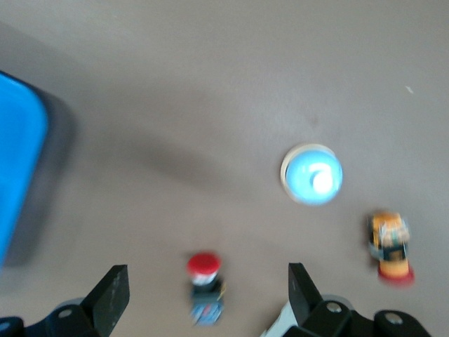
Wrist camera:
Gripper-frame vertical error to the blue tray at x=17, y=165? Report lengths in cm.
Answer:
5.2 cm up
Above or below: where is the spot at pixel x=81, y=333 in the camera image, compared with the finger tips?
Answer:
below
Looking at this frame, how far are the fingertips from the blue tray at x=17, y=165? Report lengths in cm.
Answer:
23.1 cm
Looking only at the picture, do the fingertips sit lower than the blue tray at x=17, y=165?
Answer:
yes
